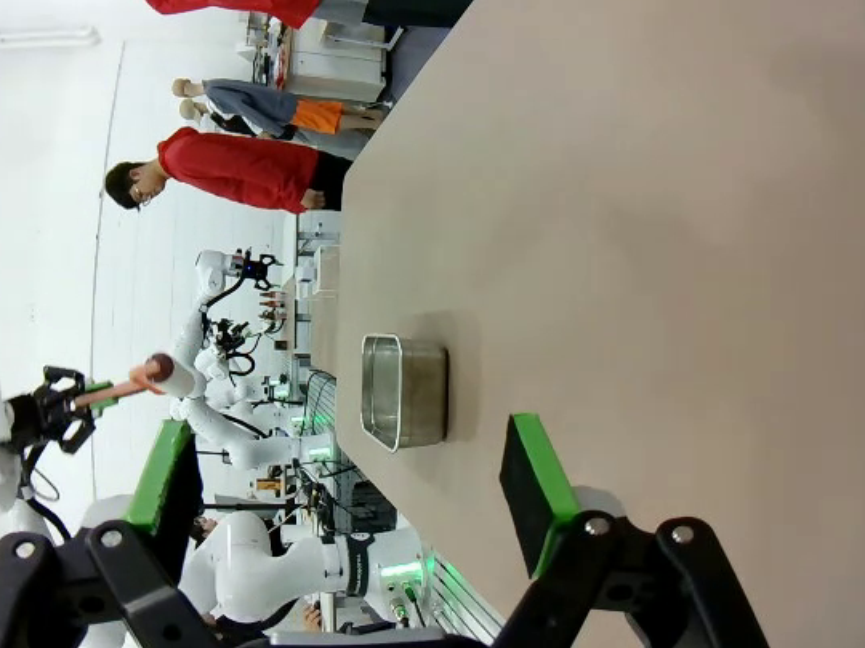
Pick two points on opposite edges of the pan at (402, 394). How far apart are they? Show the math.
Actual size ≈ 11.4 cm
Edges: (404, 338), (404, 448)
Size in pixels = 448 - 338 = 110 px
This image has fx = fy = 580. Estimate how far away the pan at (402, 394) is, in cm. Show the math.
Depth = focal length * actual size / size in pixels = 580 * 11.4 / 110 = 60.1 cm
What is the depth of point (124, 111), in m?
4.669
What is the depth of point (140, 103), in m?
4.738
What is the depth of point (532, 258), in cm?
44.3
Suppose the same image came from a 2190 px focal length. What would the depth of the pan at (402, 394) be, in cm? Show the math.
Depth = focal length * actual size / size in pixels = 2190 * 11.4 / 110 = 227.0 cm
